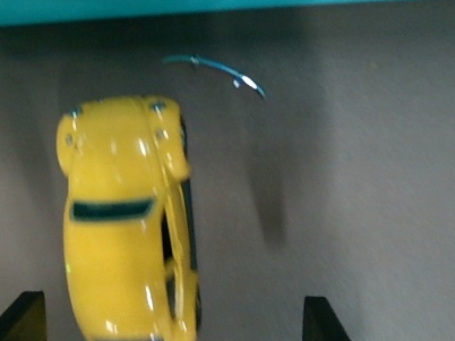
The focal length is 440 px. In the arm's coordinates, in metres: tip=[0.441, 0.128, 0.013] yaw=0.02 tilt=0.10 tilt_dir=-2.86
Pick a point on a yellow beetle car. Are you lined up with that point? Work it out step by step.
Yellow beetle car: pixel (129, 250)
Going straight down, the gripper lands at: (175, 320)
Gap right in the picture ≈ -0.012 m
Gap up in the picture ≈ 0.033 m
Picture right, in the arm's axes = (cos(yaw), sin(yaw)) = (cos(0.02), sin(0.02)) = (1.000, 0.020)
Picture up, in the arm's axes = (-sin(yaw), cos(yaw)) = (-0.020, 1.000)
Move = gap right × picture right + gap up × picture up = -0.012 × (1.000, 0.020) + 0.033 × (-0.020, 1.000) = (-0.013, 0.033) m
Target = tip + move = (0.441, 0.128) + (-0.013, 0.033) = (0.428, 0.161) m
Length of the move = √((-0.013)² + 0.033²) = 0.035 m
Lined up (within 0.02 m)? 0.035 ≥ 0.02, so no
